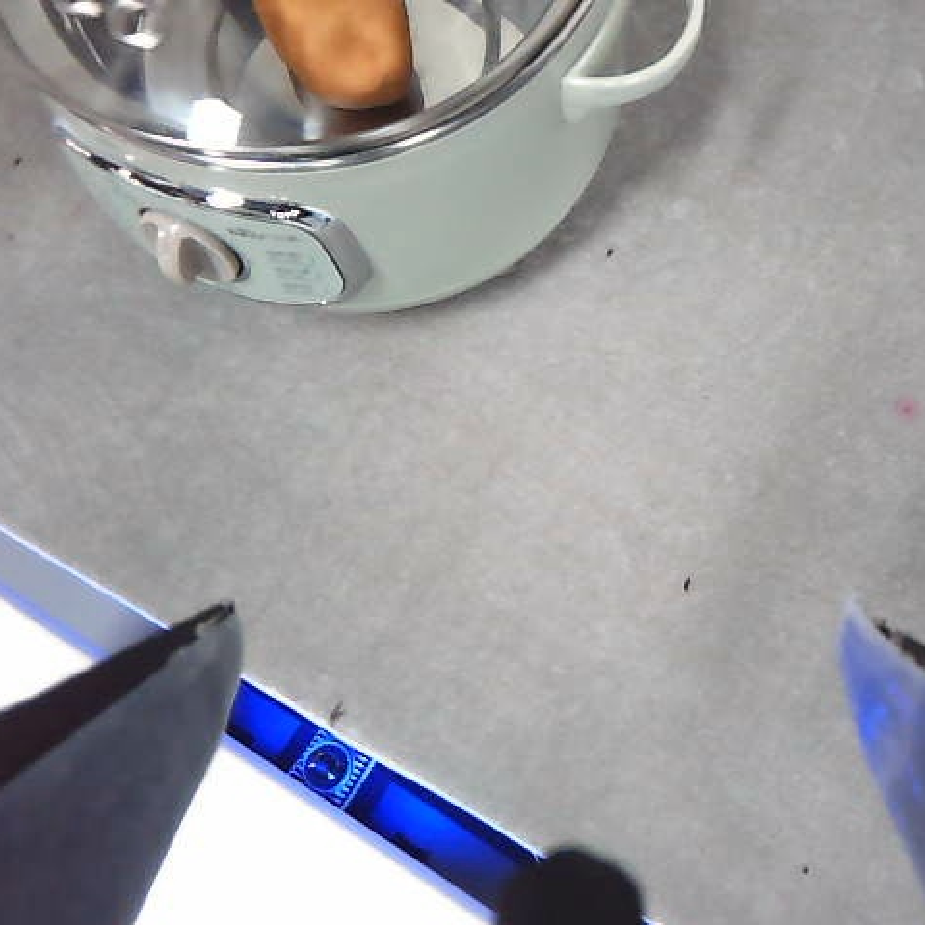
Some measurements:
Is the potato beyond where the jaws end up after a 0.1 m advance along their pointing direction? yes
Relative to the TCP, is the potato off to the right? no
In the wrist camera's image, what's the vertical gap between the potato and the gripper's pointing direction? up 0.098 m
